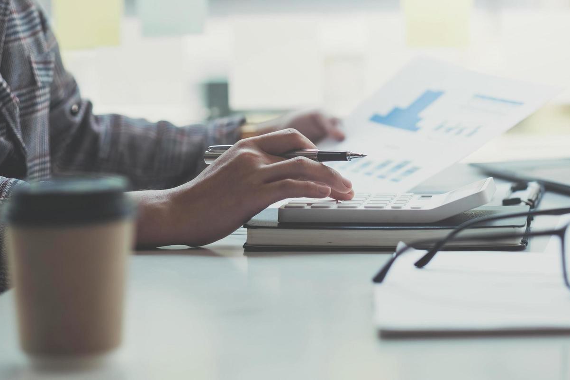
Prompt: Need to know if the paper coffee cup is further from the camera than the notebook @ [546, 294]. (yes/no)
Response: No

Prompt: Guess how far the closed book @ [383, 234] is from the lens.
Response: The camera is 0.906 m from the closed book @ [383, 234].

Prompt: Does point [121, 140] or the white calculator sit farther from the camera?
Response: That would be point [121, 140].

Prompt: Tell me the distance from the viewpoint to point [20, 240].
Response: 0.626 m, roughly.

Prompt: ok so point [61, 125] and point [44, 250], which one is further away from the camera in this shot
Response: The farther one is point [61, 125].

